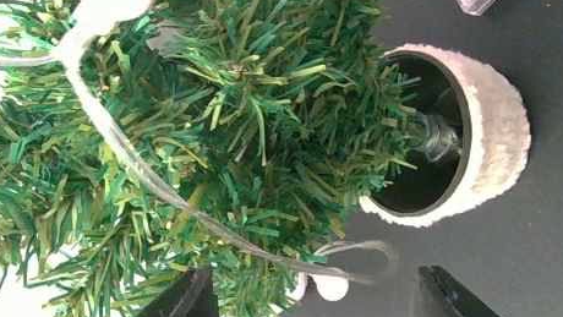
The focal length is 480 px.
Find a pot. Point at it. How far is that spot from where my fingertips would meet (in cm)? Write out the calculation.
Where the fingertips would meet: pixel (314, 292), depth ≈ 9.6 cm
Pot: pixel (459, 88), depth ≈ 24.3 cm
Forward = object depth - fingertip depth = 24.3 - 9.6 = 14.7 cm
Right of the fingertips ≈ 7.8 cm
Down from the fingertips ≈ -5.2 cm
Total distance = √(forward² + right² + down²) = √(14.7² + 7.8² + (-5.2)²) = 17.4 cm
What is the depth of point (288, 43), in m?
0.158
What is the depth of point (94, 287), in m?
0.172
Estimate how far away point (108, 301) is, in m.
0.173
